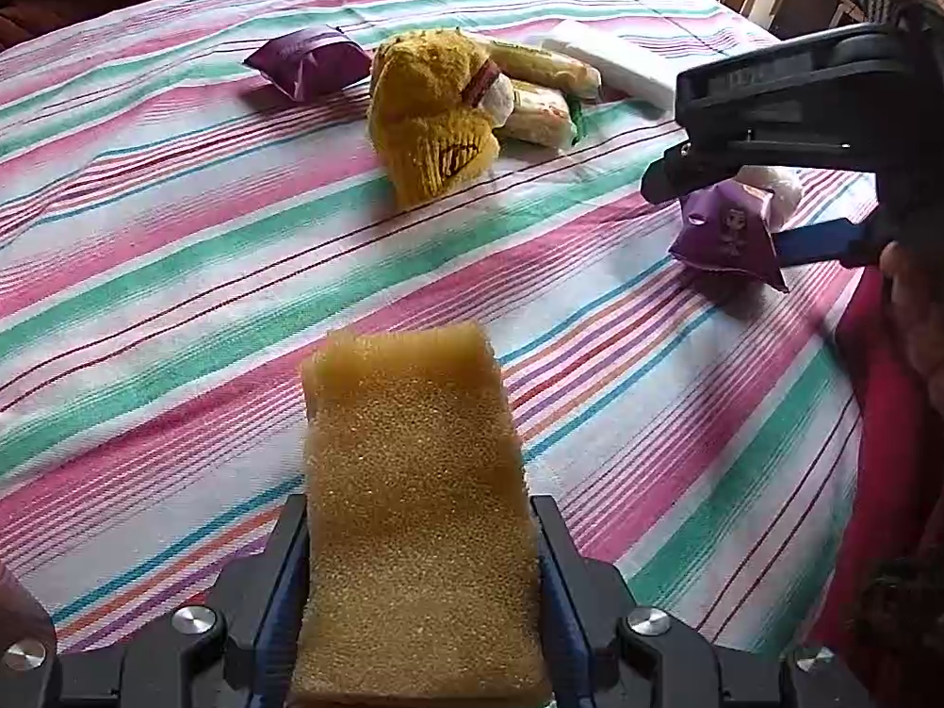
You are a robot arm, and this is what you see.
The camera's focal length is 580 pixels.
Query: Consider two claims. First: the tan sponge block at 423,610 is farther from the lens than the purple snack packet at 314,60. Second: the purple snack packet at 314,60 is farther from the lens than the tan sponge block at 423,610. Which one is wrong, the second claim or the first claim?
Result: The first claim
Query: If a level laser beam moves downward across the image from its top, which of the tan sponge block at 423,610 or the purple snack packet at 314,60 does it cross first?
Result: The purple snack packet
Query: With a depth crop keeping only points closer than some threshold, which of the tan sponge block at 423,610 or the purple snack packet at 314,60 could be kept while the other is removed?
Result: The tan sponge block
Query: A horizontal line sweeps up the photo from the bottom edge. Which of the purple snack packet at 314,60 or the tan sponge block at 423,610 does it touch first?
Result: The tan sponge block
